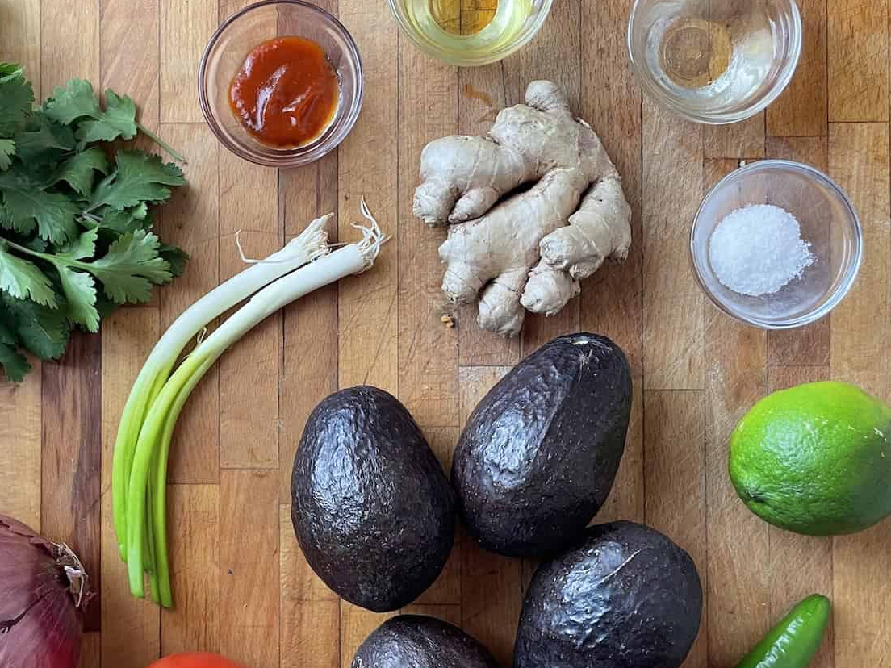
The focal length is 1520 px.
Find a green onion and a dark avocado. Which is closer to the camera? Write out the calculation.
Green onion: pixel (186, 382), depth ≈ 58.7 cm
Dark avocado: pixel (545, 448), depth ≈ 53.4 cm
Depths: 53.4 < 58.7
Answer: dark avocado
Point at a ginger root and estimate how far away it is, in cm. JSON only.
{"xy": [524, 219], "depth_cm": 57.0}
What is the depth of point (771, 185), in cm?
58.7
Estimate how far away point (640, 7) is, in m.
0.579
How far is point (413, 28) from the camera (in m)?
0.578
